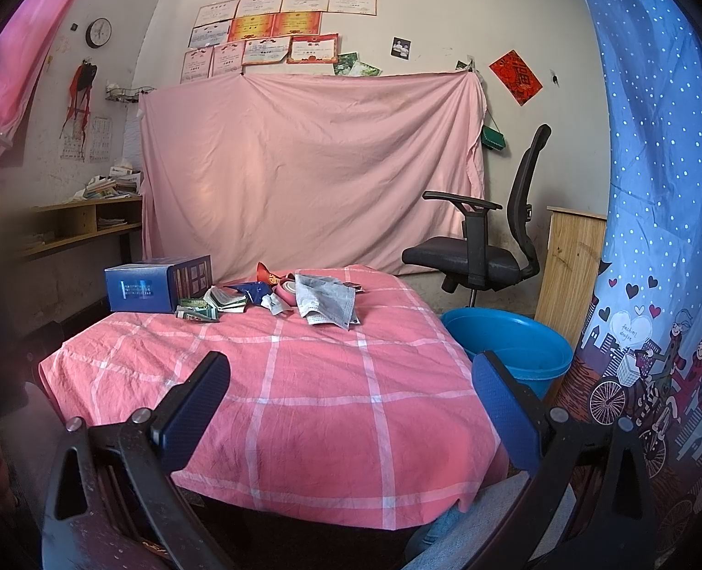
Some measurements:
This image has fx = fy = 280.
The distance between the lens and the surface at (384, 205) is 133 cm.
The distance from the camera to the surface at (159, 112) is 104 cm.
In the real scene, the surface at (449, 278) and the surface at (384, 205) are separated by 50 cm, point to point.
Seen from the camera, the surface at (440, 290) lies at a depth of 151 cm.
